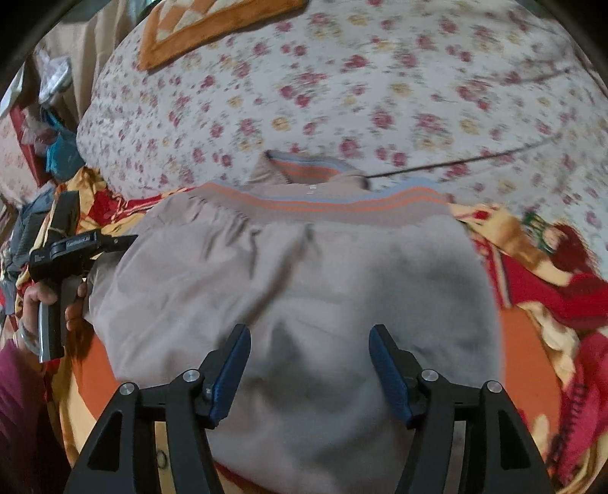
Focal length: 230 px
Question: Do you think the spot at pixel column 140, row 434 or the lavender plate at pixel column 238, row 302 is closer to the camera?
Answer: I can't see the lavender plate here.

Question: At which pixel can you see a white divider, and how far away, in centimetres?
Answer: I can't find the white divider in this picture.

Question: Locate the orange-and-blue striped waistband and estimate the distance from the camera (centimetres).
Answer: column 326, row 203, 25.4 centimetres

Question: Locate a floral bedsheet with one point.
Answer: column 342, row 95

Question: Taking depth into account, what's the distance between the spot at pixel column 337, row 343 and the spot at pixel column 327, row 272?
Answer: 5.6 centimetres

